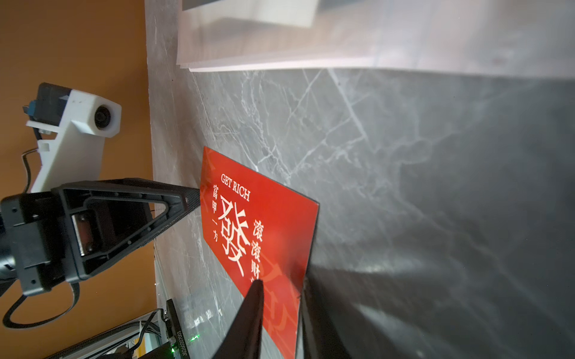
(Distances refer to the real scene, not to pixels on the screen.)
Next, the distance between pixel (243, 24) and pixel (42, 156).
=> About 18.8 centimeters apart.
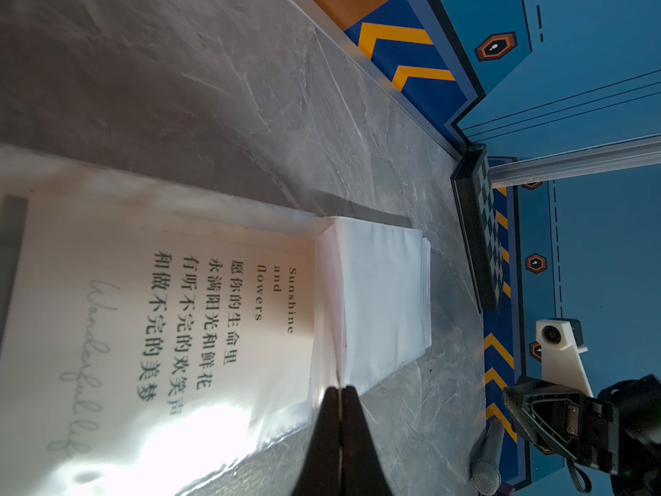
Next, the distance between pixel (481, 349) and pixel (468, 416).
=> About 14.9 centimeters apart.
